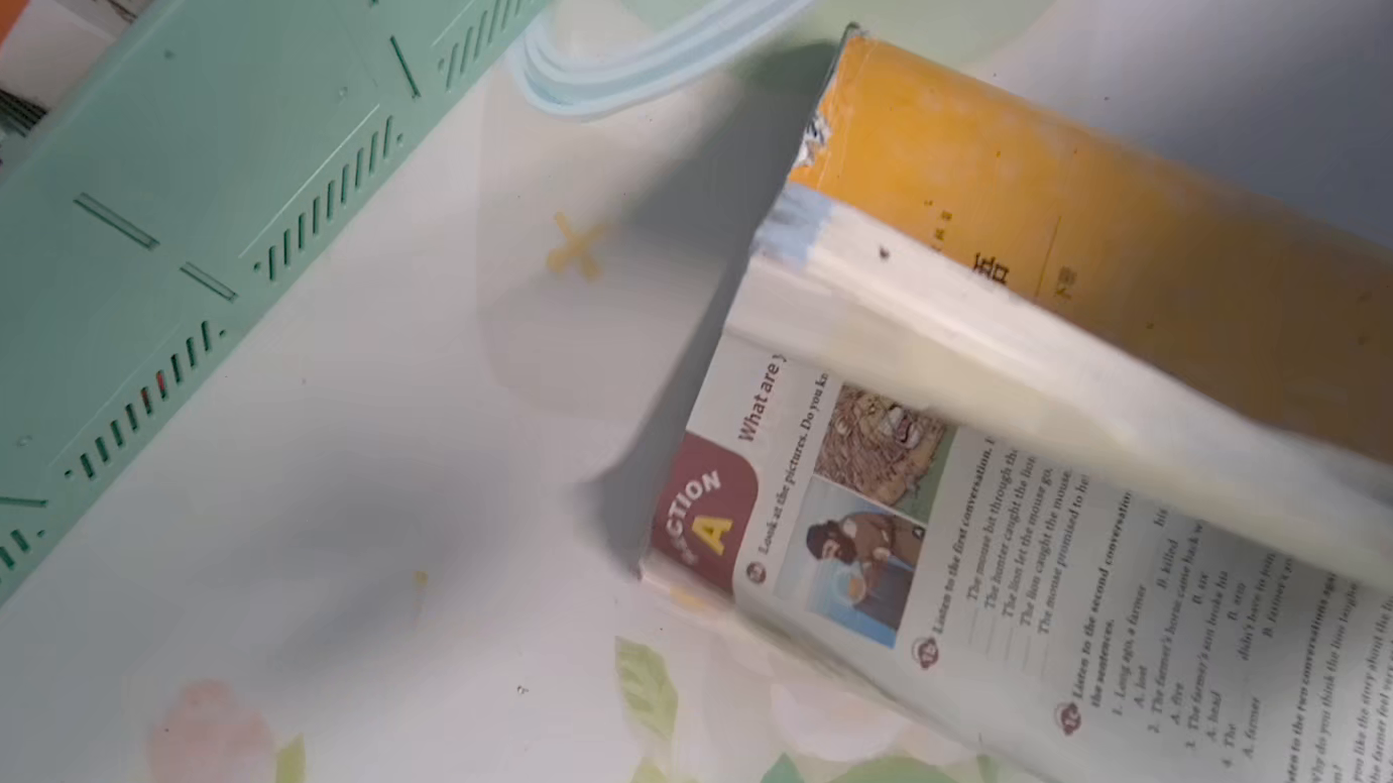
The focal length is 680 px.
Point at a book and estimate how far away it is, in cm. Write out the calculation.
Position in the image: (1205, 607)
Endpoints: (1047, 777), (1289, 214)
Apparent size = sqrt((1289 - 1047)^2 + (777 - 214)^2) = 613 px
True size: about 16.8 cm
Depth = focal length * true size / apparent size = 680 * 16.8 / 613 = 18.6 cm
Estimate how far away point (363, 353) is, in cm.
22.3
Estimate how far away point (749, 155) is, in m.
0.223
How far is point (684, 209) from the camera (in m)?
0.223
